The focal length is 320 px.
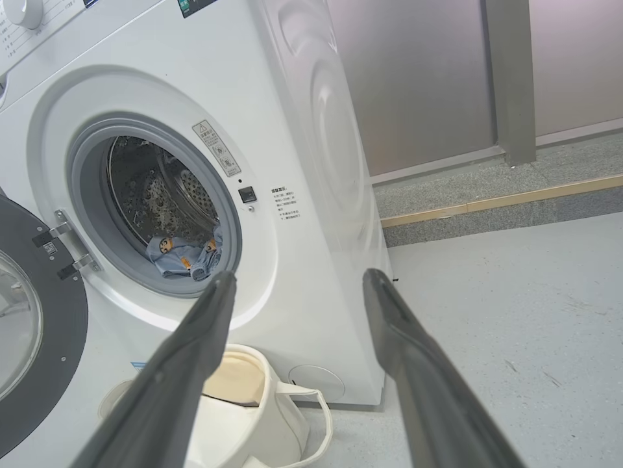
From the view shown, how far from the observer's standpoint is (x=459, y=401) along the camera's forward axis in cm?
6.6

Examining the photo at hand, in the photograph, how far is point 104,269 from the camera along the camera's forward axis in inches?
25.43

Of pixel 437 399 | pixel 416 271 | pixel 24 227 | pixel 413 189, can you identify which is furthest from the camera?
pixel 413 189

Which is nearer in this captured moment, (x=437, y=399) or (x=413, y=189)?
(x=437, y=399)

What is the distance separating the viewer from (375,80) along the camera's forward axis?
119.5 centimetres

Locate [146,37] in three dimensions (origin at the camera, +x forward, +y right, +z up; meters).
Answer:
(0.380, -0.205, 0.244)

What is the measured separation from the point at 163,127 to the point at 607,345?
2.827 feet

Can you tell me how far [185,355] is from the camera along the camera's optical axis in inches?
2.94

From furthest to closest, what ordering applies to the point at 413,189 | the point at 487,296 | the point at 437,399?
1. the point at 413,189
2. the point at 487,296
3. the point at 437,399

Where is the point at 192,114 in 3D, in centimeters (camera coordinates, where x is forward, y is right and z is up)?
(43.0, -16.4, 16.3)

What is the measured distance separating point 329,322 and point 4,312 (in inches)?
21.24

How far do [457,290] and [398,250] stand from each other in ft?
0.97

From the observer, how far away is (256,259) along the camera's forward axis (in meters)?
0.53

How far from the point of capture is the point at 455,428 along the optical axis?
2.43 inches

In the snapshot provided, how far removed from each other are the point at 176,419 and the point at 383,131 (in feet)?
4.36

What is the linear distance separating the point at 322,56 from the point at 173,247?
0.48 meters

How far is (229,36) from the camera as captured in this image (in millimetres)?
359

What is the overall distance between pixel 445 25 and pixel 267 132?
1.03 meters

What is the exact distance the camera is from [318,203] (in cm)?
45.5

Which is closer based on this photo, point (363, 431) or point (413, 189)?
point (363, 431)

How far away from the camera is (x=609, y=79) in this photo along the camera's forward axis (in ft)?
3.46

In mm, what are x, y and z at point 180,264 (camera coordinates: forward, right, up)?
(664, -278, -65)
